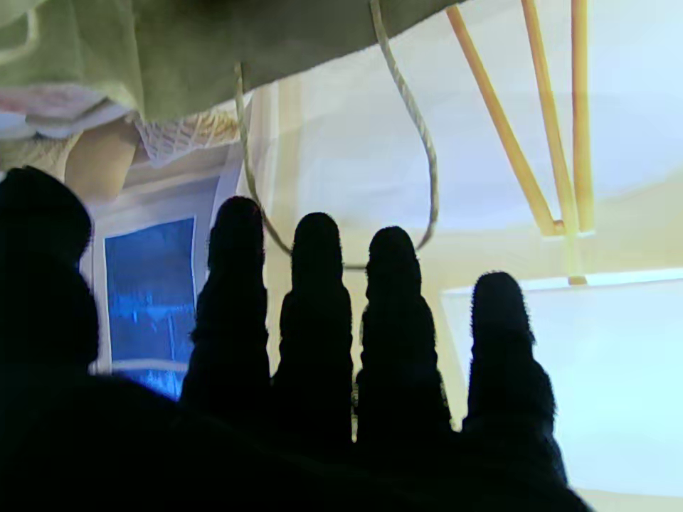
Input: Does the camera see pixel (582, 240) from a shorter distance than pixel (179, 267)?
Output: yep
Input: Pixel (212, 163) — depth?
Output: 58.6 centimetres
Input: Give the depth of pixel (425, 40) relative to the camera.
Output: 44.1 centimetres
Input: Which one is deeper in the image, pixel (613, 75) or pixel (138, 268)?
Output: pixel (138, 268)
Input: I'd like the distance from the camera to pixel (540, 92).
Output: 39.5 centimetres
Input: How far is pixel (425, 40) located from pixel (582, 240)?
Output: 26.7 centimetres
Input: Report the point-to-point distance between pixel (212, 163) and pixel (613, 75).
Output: 49.7 centimetres
